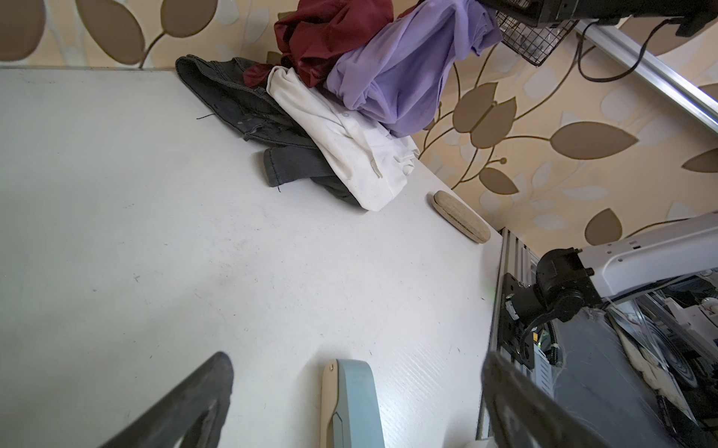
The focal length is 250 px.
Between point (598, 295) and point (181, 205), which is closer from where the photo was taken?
point (181, 205)

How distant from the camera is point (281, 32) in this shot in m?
0.43

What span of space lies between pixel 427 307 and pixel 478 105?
53.4cm

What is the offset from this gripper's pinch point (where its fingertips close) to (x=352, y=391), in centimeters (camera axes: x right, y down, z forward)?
(-0.4, 9.0, 12.9)

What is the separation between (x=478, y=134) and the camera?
2.256 ft

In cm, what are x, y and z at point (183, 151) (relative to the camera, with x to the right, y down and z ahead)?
(-24.8, -9.5, 35.5)

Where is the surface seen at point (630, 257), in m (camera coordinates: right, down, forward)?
(0.405, 0.047, 0.371)

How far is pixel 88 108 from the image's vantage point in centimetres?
32.6

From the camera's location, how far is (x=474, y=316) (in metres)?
0.44

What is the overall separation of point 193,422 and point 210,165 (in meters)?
0.36

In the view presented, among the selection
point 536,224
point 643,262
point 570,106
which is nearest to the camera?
point 643,262

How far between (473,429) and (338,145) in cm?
40.4

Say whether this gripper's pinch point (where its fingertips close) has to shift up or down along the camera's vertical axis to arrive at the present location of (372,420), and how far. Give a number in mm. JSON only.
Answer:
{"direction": "down", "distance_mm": 107}

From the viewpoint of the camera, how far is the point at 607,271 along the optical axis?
0.39m

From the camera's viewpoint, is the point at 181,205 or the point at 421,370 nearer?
the point at 181,205

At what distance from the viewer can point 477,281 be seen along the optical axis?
50.7cm

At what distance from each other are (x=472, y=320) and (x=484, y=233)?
0.23 meters

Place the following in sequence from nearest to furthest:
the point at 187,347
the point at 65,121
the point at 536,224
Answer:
1. the point at 187,347
2. the point at 65,121
3. the point at 536,224

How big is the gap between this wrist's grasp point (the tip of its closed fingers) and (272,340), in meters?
0.20

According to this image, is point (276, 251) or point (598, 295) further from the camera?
point (598, 295)

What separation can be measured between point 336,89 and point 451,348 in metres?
0.41

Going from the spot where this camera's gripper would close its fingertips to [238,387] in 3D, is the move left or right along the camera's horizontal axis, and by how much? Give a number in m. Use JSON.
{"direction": "left", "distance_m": 0.108}

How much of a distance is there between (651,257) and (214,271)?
0.59 meters

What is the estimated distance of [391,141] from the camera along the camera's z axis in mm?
453

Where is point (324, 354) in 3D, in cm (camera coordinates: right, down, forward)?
(-3.8, 13.8, 28.1)

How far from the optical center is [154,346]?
217 mm

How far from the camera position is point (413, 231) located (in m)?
0.50
